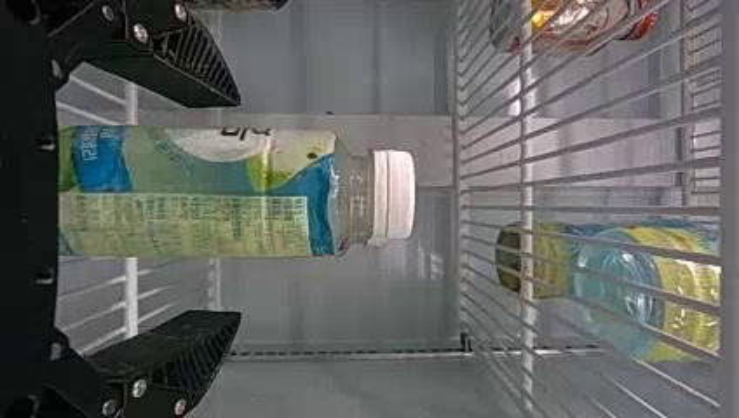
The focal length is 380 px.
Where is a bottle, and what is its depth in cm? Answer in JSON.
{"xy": [175, 192], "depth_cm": 14.8}
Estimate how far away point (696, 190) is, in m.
0.44
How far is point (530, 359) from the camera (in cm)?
27.7
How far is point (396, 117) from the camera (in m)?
0.44
